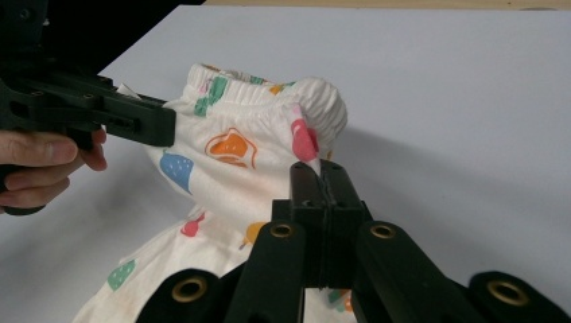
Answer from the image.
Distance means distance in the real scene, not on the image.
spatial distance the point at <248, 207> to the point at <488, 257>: 11.6 cm.
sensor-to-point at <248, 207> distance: 14.8 cm.
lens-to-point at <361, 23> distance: 29.3 cm.
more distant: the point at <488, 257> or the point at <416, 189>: The point at <416, 189>.
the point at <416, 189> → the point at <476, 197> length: 2.9 cm.
